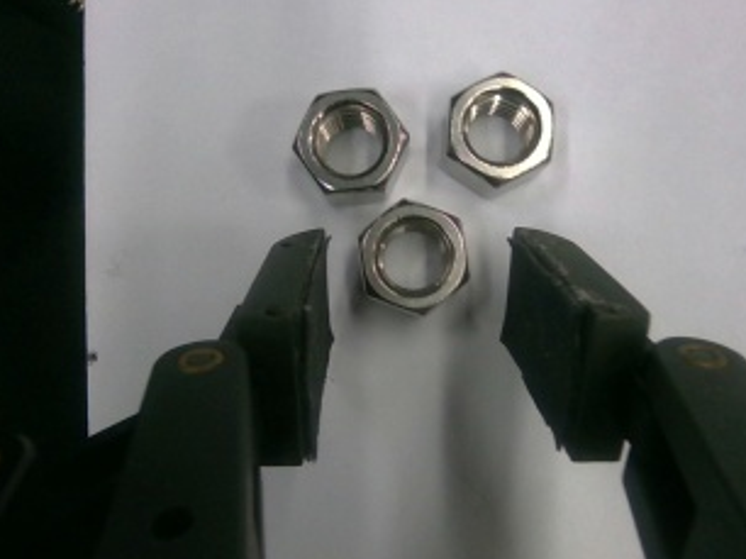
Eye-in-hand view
gripper aperture needed for the hex nut @ <503, 98>? Measure in mm.
=> 20 mm
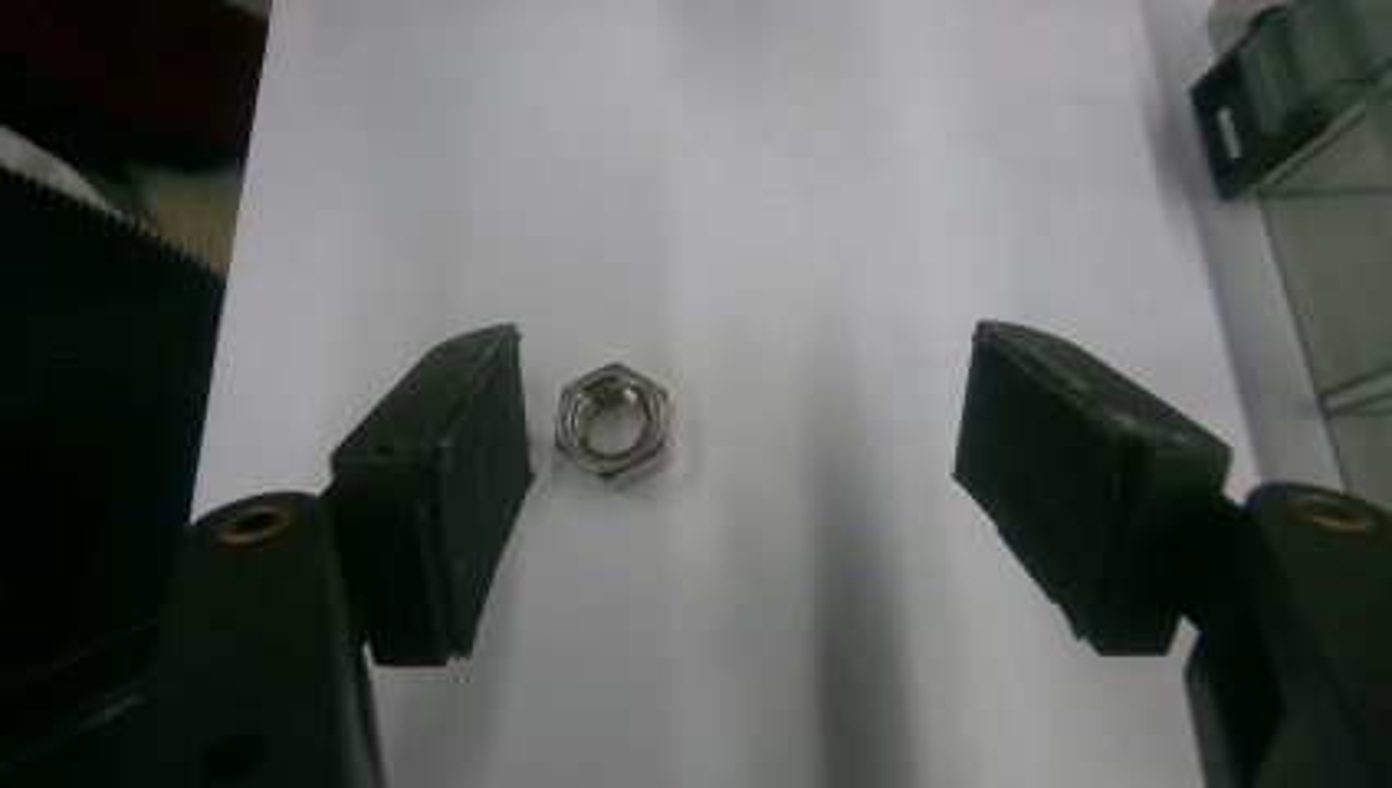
gripper aperture needed for the silver nut @ <612, 385>? Measure in mm.
=> 20 mm
